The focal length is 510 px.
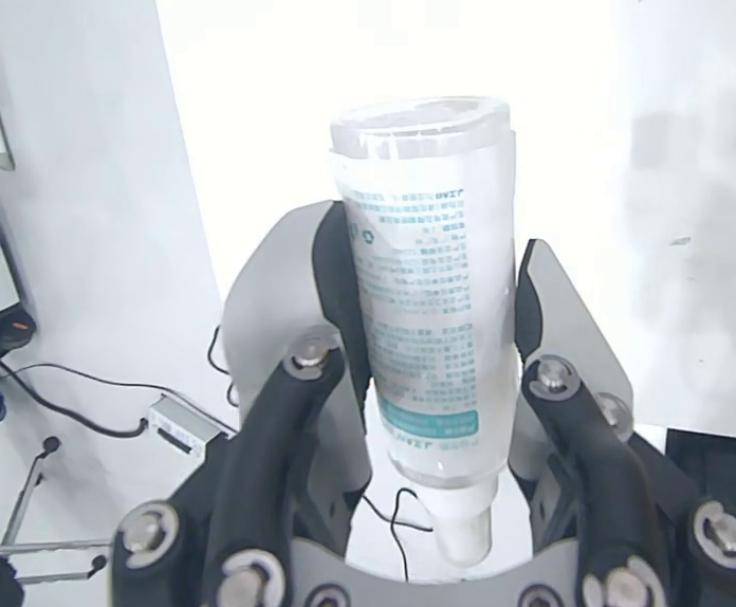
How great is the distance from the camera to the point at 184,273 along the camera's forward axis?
5.016 ft

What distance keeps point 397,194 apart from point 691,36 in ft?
0.926

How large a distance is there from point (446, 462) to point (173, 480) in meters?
2.042

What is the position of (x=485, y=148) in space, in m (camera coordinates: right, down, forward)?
(0.023, -0.031, 0.097)

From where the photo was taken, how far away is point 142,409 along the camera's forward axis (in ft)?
6.193

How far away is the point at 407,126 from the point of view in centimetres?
9.7

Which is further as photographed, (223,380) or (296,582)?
(223,380)

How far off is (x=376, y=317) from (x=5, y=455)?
3052 mm

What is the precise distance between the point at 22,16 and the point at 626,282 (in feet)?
6.022

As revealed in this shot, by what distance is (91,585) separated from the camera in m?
2.709

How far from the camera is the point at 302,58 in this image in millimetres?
395

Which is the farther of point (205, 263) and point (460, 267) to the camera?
point (205, 263)

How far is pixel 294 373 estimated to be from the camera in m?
0.092

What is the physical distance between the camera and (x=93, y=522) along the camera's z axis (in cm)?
241.3

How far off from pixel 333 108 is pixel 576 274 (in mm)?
230

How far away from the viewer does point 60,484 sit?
7.944ft

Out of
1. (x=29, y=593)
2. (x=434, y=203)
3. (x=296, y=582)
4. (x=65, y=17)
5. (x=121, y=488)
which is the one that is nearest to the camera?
(x=296, y=582)

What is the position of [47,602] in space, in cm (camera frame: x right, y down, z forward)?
(-180.8, 168.1, 313.6)

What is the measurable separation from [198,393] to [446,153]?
1.724m

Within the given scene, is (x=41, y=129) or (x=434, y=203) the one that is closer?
(x=434, y=203)

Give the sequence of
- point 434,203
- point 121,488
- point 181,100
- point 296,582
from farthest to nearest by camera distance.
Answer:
point 121,488 → point 181,100 → point 434,203 → point 296,582

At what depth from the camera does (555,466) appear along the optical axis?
8.2cm

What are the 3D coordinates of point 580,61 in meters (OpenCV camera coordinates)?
(0.136, -0.156, 0.299)
